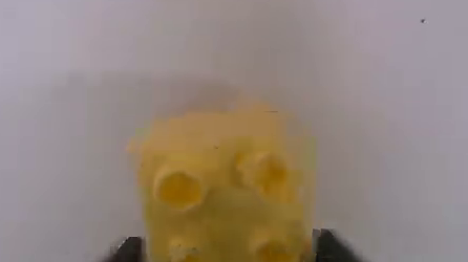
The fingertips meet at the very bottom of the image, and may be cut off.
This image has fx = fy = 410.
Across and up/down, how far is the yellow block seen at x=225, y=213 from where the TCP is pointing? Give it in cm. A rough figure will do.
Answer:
0 to the left / 2 up
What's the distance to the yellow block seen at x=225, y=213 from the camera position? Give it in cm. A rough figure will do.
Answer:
8
